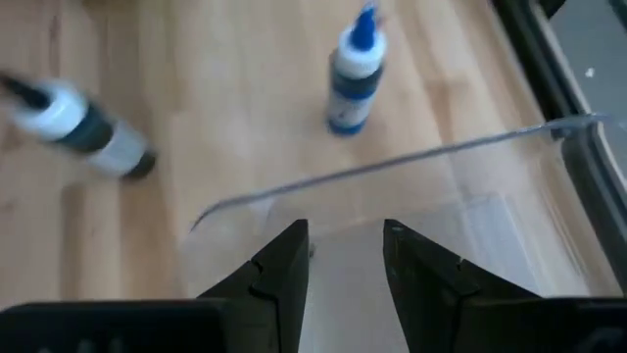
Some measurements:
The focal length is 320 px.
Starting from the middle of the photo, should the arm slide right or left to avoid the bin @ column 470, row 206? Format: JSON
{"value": "left"}
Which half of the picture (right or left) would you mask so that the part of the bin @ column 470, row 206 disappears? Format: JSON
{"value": "right"}
